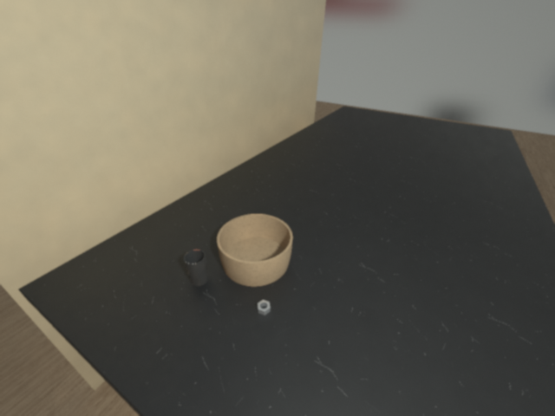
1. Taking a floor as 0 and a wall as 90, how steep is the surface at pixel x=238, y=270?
87 degrees.
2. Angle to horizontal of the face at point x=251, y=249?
0 degrees.
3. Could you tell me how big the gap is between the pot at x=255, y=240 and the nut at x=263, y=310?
36 millimetres.
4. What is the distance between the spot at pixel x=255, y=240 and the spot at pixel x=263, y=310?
176 millimetres.
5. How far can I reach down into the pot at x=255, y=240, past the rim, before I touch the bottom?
58 millimetres.
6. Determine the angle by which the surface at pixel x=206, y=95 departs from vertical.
0 degrees.
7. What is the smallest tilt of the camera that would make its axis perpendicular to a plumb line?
34 degrees.
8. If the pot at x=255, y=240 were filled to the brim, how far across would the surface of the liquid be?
133 millimetres.
